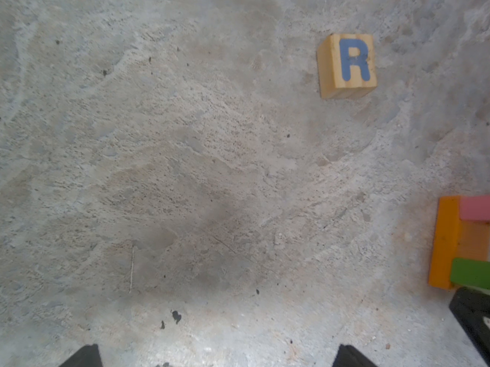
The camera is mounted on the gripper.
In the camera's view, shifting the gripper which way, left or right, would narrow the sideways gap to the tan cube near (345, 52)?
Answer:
right
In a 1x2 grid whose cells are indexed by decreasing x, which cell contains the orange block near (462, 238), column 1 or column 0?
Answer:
column 0
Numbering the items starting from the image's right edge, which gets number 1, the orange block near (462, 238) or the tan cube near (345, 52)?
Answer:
the orange block
